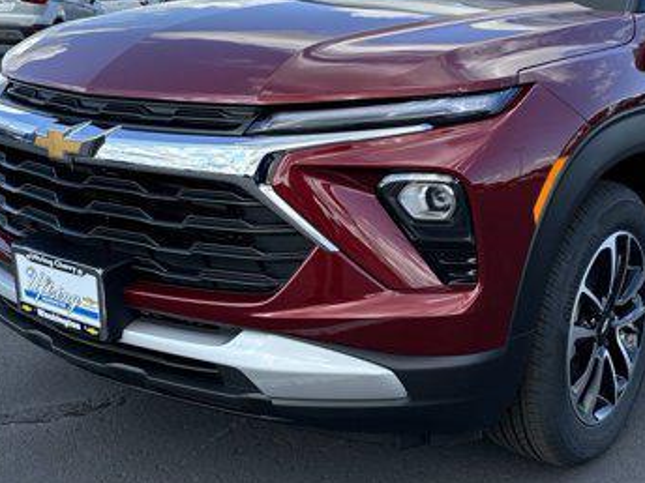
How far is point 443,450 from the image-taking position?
2.90 m

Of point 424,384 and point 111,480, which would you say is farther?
point 111,480

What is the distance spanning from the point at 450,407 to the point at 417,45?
2.83ft

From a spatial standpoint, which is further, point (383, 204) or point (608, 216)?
point (608, 216)

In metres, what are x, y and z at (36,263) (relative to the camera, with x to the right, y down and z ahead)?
(-0.73, 0.05, 2.53)

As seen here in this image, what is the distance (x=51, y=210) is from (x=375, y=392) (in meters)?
1.01

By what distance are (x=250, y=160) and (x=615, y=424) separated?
56.6 inches

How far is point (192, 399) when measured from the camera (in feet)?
7.76

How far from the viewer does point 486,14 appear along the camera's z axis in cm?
264

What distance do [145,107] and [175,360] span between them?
61 centimetres

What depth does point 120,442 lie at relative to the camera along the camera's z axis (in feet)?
9.73

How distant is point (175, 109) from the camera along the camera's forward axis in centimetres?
226

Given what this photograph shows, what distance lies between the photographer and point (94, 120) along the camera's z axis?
240cm

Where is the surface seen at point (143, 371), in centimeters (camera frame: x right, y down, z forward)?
(-44, 32, 241)

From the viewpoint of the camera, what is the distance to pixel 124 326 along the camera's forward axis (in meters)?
2.40

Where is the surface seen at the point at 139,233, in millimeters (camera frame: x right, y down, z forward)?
(-442, -22, 2364)

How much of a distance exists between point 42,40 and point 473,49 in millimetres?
1350

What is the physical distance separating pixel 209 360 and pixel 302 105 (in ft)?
2.06

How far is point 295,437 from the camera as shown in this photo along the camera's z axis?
2.99m

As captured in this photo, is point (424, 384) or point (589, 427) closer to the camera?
point (424, 384)

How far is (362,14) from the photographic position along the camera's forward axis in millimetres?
2735
